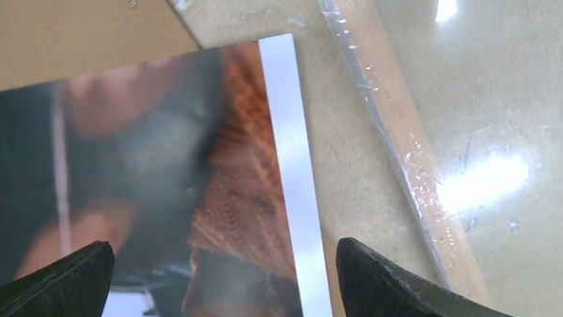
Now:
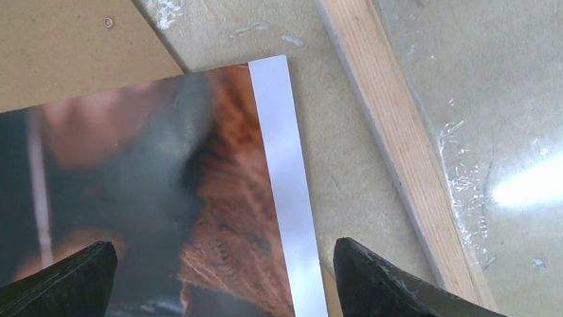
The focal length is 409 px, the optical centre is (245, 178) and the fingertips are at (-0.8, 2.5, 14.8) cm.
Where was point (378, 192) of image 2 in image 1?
[372, 160]
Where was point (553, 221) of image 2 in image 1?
[525, 187]
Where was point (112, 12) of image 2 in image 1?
out of view
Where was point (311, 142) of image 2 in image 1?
[312, 115]
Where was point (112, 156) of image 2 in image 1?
[130, 127]
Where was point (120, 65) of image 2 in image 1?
[141, 42]
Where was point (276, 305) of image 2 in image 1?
[279, 266]
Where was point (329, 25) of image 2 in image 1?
[330, 8]
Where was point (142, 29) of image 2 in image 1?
[162, 10]
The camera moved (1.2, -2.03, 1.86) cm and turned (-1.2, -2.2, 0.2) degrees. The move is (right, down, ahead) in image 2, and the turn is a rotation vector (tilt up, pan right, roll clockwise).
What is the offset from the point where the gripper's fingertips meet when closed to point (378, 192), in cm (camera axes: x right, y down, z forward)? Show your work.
Match in image 1: (372, 160)
Lens distortion: small
Without the rotation = (372, 160) rotated by (1.2, 2.2, -0.2) degrees = (390, 151)
Shift in y = 151 − 192 = -41 px
Pixels from centre = 151 − 178 = -27 px
Depth = (focal length × move down − pixels from centre × move ahead) ÷ shift = (409 × (-2.03) − (-27) × 1.86) ÷ (-41) = (-830.27 − (-50.22)) ÷ (-41) = -780.05 ÷ (-41) = 19.0 cm
Right of the camera = (x − centre x) × depth ÷ focal length = (378 − 245) × 19.0 ÷ 409 = 6.2 cm
Down from the camera = (y − centre y) × depth ÷ focal length = (192 − 178) × 19.0 ÷ 409 = 0.7 cm
From the fingertips = (right, down, depth) − fingertips = (6.2, 0.7, 19.0) − (-0.8, 2.5, 14.8) = (7.0, -1.8, 4.2) cm
Between the fingers? no
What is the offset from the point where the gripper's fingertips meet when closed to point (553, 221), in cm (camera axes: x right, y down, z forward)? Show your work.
Match in image 1: (525, 187)
Lens distortion: small
Without the rotation = (525, 187) rotated by (1.2, 2.2, -0.2) degrees = (549, 178)
Shift in y = 178 − 221 = -43 px
Pixels from centre = 178 − 178 = 0 px
Depth = (focal length × move down − pixels from centre × move ahead) ÷ shift = (409 × (-2.03) − 0 × 1.86) ÷ (-43) = (-830.27 − 0) ÷ (-43) = -830.27 ÷ (-43) = 19.3 cm
Right of the camera ≈ 14.8 cm
Down from the camera ≈ 2.0 cm
From the fingertips = (right, down, depth) − fingertips = (14.8, 2.0, 19.3) − (-0.8, 2.5, 14.8) = (15.6, -0.5, 4.5) cm
Between the fingers? no
